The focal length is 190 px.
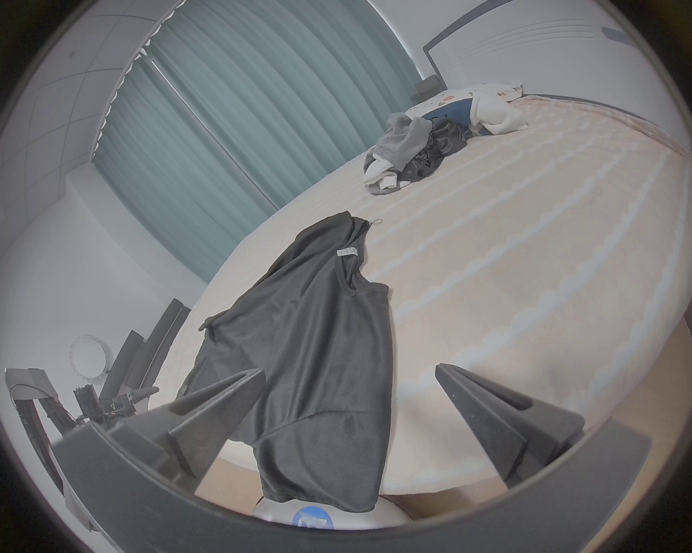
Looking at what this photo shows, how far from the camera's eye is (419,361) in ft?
0.483

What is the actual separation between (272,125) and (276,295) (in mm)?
1590

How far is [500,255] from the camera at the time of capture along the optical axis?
0.524ft

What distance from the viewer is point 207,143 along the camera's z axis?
1220 millimetres

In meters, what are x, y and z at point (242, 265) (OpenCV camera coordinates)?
(-0.475, -0.049, 0.794)

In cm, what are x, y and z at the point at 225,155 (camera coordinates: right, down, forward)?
(-107.4, -108.6, 131.9)

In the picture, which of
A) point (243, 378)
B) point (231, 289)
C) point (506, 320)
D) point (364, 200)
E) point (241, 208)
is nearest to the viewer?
point (243, 378)

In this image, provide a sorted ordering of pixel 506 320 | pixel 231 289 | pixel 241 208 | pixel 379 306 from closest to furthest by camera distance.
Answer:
pixel 506 320, pixel 379 306, pixel 231 289, pixel 241 208

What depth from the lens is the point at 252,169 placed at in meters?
1.435

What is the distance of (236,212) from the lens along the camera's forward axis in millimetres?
1692

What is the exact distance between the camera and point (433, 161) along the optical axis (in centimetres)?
36.0

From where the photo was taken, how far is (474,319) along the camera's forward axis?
0.462ft

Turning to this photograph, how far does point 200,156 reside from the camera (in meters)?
1.277

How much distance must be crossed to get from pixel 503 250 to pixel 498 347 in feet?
0.346

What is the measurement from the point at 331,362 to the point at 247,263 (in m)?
0.714

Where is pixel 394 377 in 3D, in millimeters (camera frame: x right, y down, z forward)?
(43, 89, 150)

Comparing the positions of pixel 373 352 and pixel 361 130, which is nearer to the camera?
pixel 373 352

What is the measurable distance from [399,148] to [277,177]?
59.75 inches

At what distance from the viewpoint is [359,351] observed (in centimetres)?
18.0

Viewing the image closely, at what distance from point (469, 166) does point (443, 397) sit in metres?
0.397

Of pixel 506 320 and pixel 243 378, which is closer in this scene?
pixel 243 378

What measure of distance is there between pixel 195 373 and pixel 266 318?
0.295 metres

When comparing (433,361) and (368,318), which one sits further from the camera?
(368,318)
